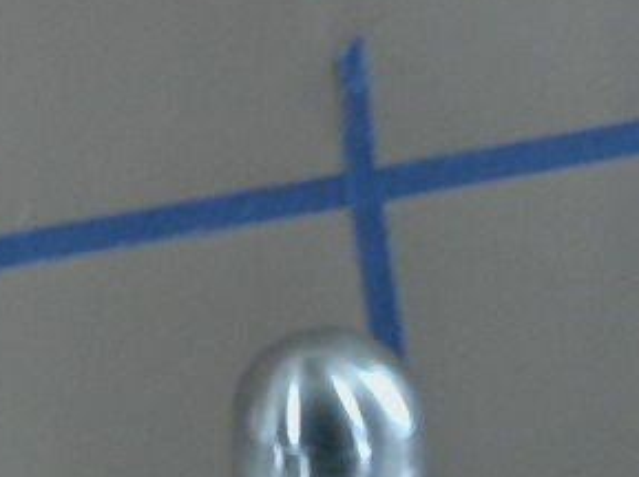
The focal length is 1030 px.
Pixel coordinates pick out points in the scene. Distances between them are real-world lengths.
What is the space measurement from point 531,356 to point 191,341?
9.9 centimetres

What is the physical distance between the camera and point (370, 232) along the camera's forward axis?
0.982 ft

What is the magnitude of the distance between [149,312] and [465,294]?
92mm

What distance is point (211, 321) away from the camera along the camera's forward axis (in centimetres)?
29.8

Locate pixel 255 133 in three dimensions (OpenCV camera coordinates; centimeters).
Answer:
(-1.8, -3.0, 29.3)

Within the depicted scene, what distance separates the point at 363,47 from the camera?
0.293m

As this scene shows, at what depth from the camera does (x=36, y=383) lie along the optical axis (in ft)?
0.970

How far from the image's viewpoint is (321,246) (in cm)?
29.8

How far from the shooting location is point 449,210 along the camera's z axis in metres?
0.300

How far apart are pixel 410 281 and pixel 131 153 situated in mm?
89

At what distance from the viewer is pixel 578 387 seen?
0.309 metres

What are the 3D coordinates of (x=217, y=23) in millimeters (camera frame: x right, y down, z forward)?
(-29, -61, 288)

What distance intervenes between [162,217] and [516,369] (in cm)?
11.2

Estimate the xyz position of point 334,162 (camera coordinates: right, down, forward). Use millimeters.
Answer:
(4, -22, 296)

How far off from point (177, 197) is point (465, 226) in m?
0.083

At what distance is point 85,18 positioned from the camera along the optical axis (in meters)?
0.285

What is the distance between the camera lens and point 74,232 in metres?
0.292

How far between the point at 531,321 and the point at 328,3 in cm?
11.0
